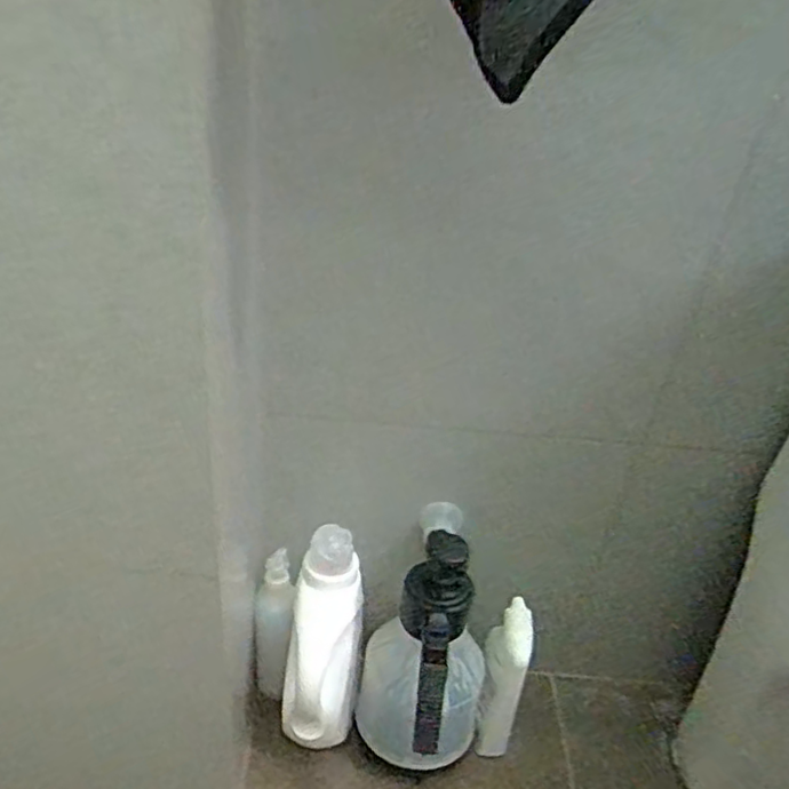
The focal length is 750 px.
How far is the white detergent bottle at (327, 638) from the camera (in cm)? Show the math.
Opposite edges: (340, 526), (311, 749)
True size ≈ 25.1 cm
Apparent size = sqrt((340 - 311)^2 + (749 - 526)^2) = 225 px
Distance from the camera = focal length * true size / apparent size = 750 * 25.1 / 225 = 83.7 cm
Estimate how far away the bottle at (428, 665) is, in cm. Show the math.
Opposite edges: (446, 529), (405, 771)
True size ≈ 26.4 cm
Apparent size = sqrt((446 - 405)^2 + (771 - 529)^2) = 245 px
Distance from the camera = focal length * true size / apparent size = 750 * 26.4 / 245 = 80.8 cm
